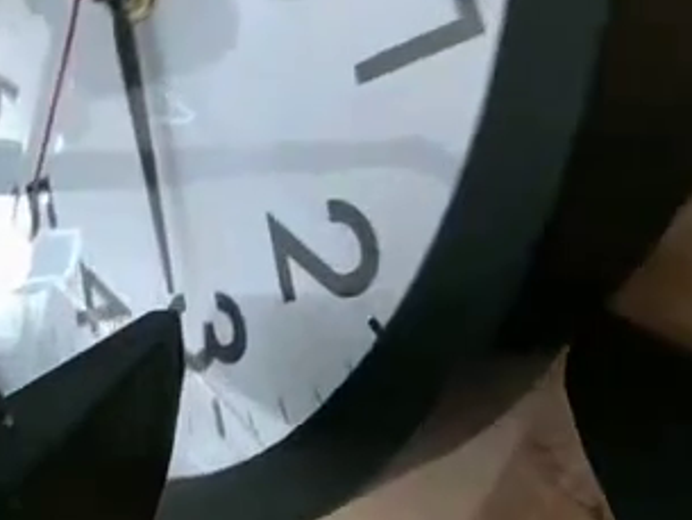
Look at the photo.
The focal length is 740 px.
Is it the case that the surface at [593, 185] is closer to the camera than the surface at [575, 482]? yes
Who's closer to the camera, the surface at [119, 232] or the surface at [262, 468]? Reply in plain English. The surface at [262, 468] is nearer.
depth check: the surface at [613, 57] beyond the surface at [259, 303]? no
